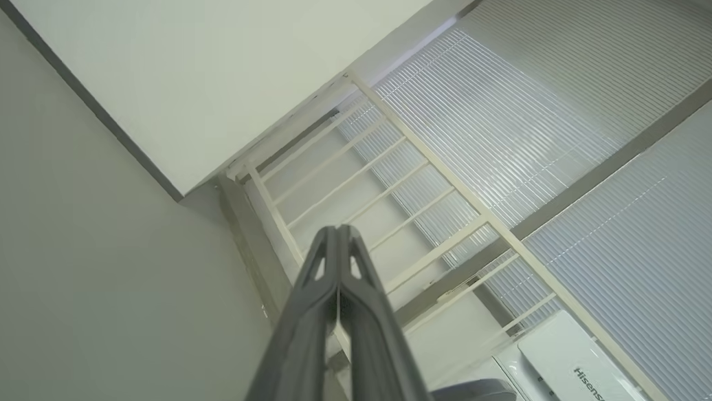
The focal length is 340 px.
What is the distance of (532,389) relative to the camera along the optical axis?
1.613 feet

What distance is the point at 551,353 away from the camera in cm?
50.6

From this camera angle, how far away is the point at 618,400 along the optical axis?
1.527 feet

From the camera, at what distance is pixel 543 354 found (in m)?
0.507

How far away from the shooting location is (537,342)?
517 millimetres
